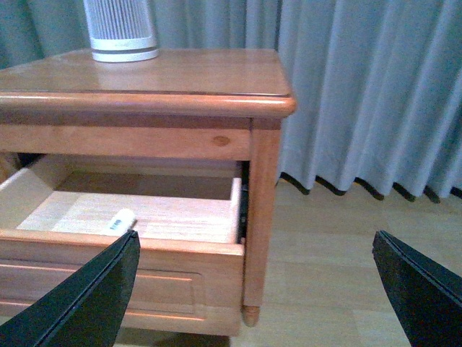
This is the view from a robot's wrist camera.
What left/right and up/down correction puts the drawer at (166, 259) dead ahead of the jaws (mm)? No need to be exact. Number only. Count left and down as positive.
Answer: (81, 170)
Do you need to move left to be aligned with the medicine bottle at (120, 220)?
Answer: Yes
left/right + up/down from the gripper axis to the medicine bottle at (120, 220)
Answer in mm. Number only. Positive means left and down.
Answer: (179, 209)
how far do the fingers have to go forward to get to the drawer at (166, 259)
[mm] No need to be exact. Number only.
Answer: 155
